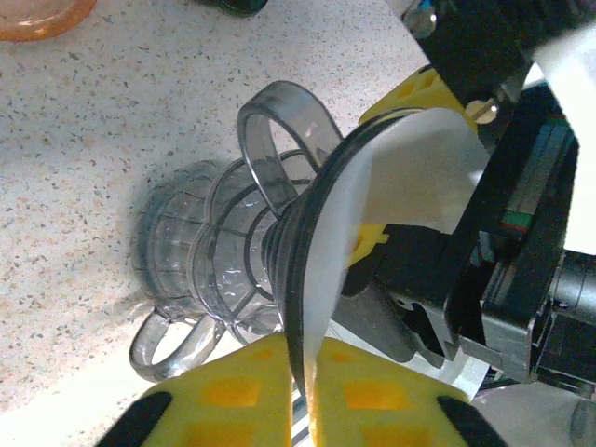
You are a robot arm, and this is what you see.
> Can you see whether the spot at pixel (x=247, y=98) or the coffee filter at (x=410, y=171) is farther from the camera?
spot at pixel (x=247, y=98)
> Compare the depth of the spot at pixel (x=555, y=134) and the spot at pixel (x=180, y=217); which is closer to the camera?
spot at pixel (x=555, y=134)
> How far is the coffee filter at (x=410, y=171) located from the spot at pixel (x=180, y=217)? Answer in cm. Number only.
12.9
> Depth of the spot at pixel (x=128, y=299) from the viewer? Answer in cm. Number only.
22.6
